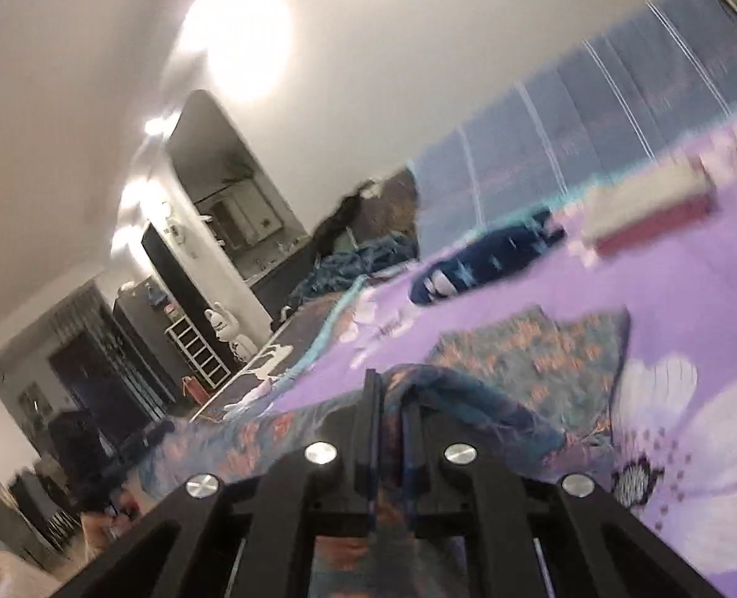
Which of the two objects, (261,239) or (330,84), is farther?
(261,239)

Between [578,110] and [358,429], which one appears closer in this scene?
[358,429]

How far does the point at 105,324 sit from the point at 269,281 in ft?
10.195

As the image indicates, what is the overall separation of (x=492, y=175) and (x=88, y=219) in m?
4.244

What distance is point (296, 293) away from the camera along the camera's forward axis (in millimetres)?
1782

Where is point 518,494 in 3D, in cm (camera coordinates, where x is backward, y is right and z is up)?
(-6.5, 2.9, -4.0)

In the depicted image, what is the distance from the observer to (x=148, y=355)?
457.7 cm

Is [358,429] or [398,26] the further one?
[398,26]

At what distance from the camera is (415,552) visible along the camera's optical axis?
0.335ft

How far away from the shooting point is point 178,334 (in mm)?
4579

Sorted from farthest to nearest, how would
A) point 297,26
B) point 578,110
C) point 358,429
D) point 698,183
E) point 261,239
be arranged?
point 261,239 > point 297,26 > point 578,110 > point 698,183 > point 358,429

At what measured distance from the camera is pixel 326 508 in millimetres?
70

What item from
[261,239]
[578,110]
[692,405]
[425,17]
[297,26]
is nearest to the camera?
[692,405]

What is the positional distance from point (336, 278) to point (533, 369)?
4.142 ft

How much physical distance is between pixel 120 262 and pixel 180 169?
2.057 metres

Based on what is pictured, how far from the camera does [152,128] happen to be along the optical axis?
272.9 cm

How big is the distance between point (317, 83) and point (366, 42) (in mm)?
388

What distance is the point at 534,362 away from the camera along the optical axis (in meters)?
0.430

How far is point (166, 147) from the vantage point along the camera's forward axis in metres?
3.196

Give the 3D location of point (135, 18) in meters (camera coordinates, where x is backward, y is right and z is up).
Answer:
(-1.541, -1.482, 1.702)

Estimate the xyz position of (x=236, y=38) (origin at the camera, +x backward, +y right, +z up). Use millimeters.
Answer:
(-1946, -881, 1669)

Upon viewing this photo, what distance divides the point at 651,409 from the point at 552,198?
998mm

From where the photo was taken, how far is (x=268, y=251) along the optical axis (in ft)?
14.518
